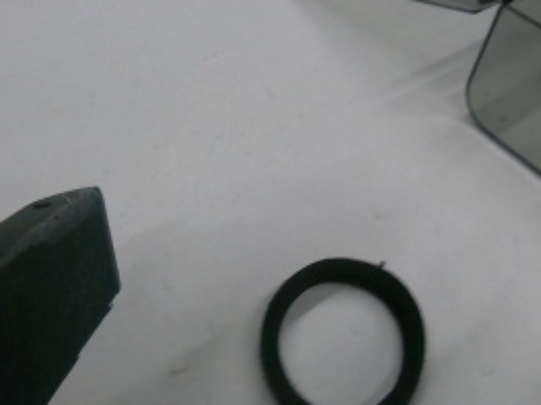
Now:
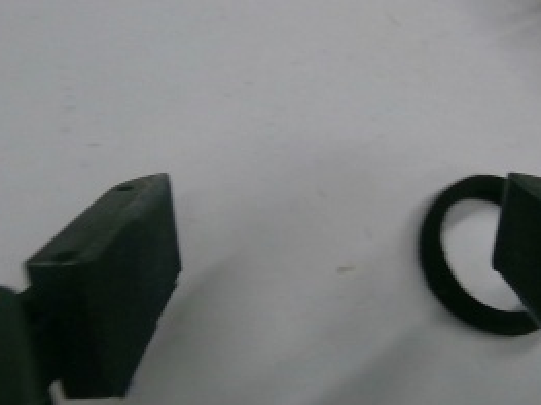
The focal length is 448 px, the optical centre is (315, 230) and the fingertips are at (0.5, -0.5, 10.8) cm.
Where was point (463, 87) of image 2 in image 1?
[335, 159]
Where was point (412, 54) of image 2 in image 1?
[286, 128]
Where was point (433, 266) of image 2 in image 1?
[270, 365]
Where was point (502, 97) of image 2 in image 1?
[376, 167]
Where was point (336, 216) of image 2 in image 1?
[177, 312]
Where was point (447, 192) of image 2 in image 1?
[297, 279]
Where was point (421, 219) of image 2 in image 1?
[265, 310]
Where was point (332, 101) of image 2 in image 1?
[192, 185]
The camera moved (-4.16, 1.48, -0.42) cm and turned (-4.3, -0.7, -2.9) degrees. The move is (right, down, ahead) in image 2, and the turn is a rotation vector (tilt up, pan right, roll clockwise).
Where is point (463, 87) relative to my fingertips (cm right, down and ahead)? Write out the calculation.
Same point in image 1: (335, 159)
Lens distortion: small
Without the rotation = (335, 159) rotated by (4.3, 0.7, 2.9) degrees = (345, 125)
Parallax in x = 345 − 463 = -118 px
Pixels from centre = 345 − 315 = 30 px
Depth = (focal length × move right − pixels from centre × move ahead) / parallax = (448 × (-4.16) − 30 × (-0.42)) / (-118) = (-1863.68 − (-12.6)) / (-118) = -1851.08 / (-118) = 15.7 cm
Right of the camera = (x − centre x) × depth / focal length = (463 − 315) × 15.7 / 448 = 5.2 cm
Down from the camera = (y − centre y) × depth / focal length = (87 − 230) × 15.7 / 448 = -5.0 cm
Offset = (right, down, depth) − fingertips = (5.2, -5.0, 15.7) − (0.5, -0.5, 10.8) = (4.7, -4.5, 4.9) cm
Between the fingers? no
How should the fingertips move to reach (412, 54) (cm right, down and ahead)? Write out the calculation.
Same point in image 1: (286, 128)
Lens distortion: small
Without the rotation = (286, 128) rotated by (4.3, 0.7, 2.9) degrees = (297, 91)
Parallax in x = 297 − 412 = -115 px
Pixels from centre = 297 − 315 = -18 px
Depth = (focal length × move right − pixels from centre × move ahead) / parallax = (448 × (-4.16) − (-18) × (-0.42)) / (-115) = (-1863.68 − 7.56) / (-115) = -1871.24 / (-115) = 16.3 cm
Right of the camera = (x − centre x) × depth / focal length = (412 − 315) × 16.3 / 448 = 3.5 cm
Down from the camera = (y − centre y) × depth / focal length = (54 − 230) × 16.3 / 448 = -6.4 cm
Offset = (right, down, depth) − fingertips = (3.5, -6.4, 16.3) − (0.5, -0.5, 10.8) = (3.0, -5.9, 5.5) cm
Between the fingers? no
